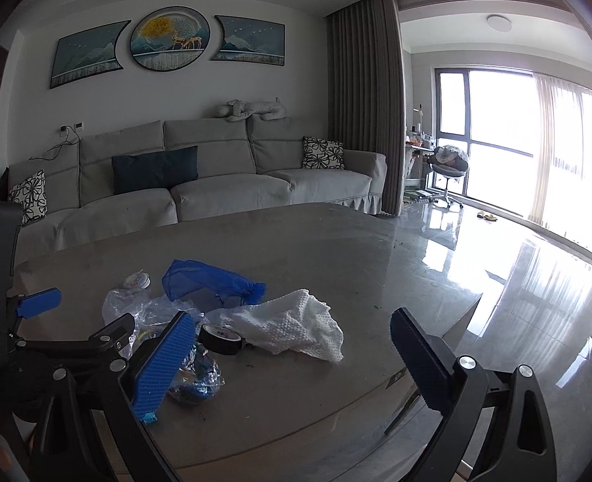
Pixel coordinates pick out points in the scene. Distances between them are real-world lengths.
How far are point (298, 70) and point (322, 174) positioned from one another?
1.419 metres

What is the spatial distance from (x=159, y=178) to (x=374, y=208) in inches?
68.24

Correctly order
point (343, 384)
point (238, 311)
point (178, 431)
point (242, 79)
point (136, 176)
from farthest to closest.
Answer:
point (242, 79)
point (136, 176)
point (238, 311)
point (343, 384)
point (178, 431)

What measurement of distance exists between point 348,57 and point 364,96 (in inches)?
21.32

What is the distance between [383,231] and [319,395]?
50.9 cm

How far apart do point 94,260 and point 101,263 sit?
0.130ft

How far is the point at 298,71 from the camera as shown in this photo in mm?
2157

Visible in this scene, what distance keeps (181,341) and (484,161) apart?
402.1 centimetres

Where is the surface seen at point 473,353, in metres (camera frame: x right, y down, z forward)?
(0.677, 0.421, 0.662)

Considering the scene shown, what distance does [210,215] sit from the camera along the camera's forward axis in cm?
130.8

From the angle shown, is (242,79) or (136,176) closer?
(136,176)

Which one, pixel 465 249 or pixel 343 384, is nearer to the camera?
pixel 343 384

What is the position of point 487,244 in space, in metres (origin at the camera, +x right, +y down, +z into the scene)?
(1.682, 0.016, 1.652)

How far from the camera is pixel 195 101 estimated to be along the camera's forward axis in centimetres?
176.3

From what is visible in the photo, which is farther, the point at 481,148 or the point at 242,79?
the point at 481,148

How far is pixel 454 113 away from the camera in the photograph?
281.7cm

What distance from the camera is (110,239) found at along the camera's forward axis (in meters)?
0.580

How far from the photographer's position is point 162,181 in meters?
1.448

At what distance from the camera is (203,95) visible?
1.777 m

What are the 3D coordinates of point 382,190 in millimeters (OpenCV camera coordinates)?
(771, -451, 2051)

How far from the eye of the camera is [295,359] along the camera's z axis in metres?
0.252

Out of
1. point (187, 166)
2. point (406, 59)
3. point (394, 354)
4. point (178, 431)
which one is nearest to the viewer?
point (178, 431)

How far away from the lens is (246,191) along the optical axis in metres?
1.402
